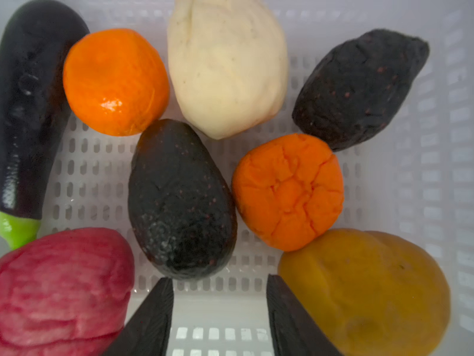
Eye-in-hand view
Please say if the glossy orange located at (115, 78) is on the left or right of the tool.
A. left
B. right
A
How should I move — left/right, up/down — so the gripper aims at the food located at (228, 58)?
A. right: 1 centimetre; down: 9 centimetres
B. right: 1 centimetre; up: 9 centimetres
B
For the fingertips to meet the white basket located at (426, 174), what sideways, vertical and forward/back shift is required?
A. left: 17 centimetres; up: 1 centimetre; forward: 8 centimetres
B. right: 17 centimetres; up: 1 centimetre; forward: 8 centimetres
B
How far does the TCP still need to travel forward to reach the level of the food located at (228, 58)?
A. 7 centimetres
B. 5 centimetres
B
